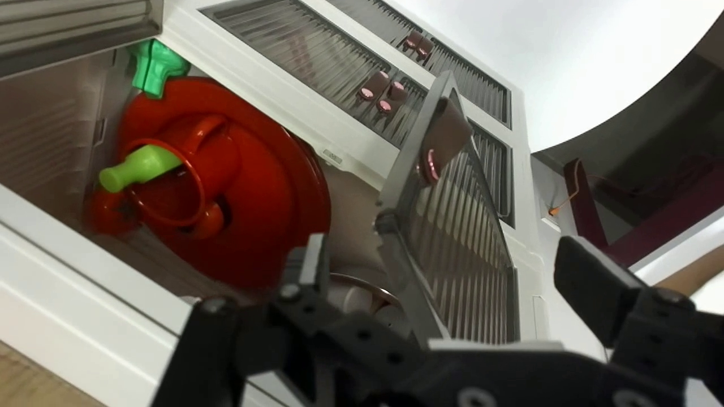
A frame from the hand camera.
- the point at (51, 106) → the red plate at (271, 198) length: 205 mm.
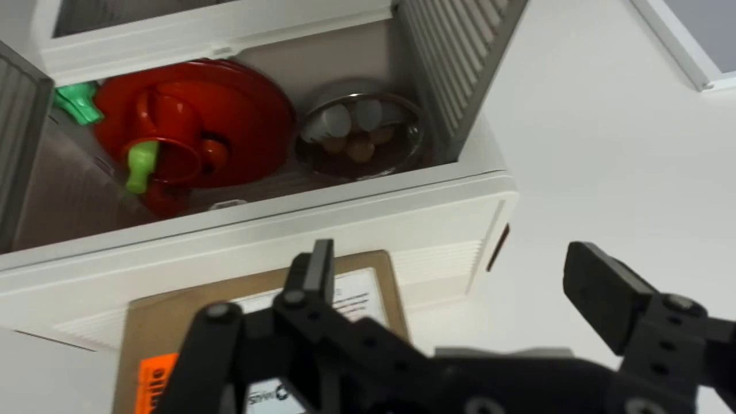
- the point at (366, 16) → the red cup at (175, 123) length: 260 mm.
